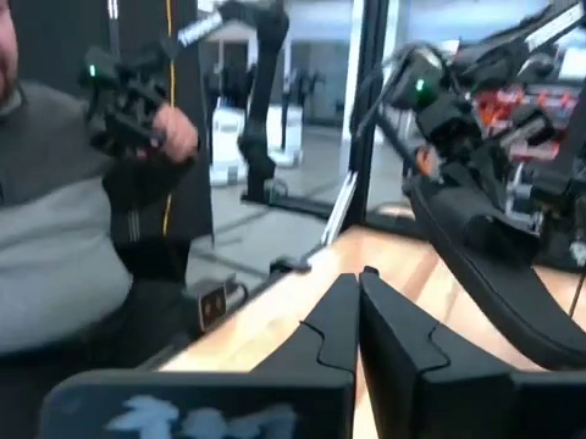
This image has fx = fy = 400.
<question>Find the depth of the spot at pixel 398,382. Give it in cm. No need to be exact. Just the number.</question>
<answer>7</answer>
<question>Find the depth of the spot at pixel 195,259. Give it in cm. No need to be exact. Just the number.</question>
<answer>238</answer>
<question>Find the depth of the spot at pixel 385,254. Give it in cm. No need to be exact. Just the number.</question>
<answer>65</answer>
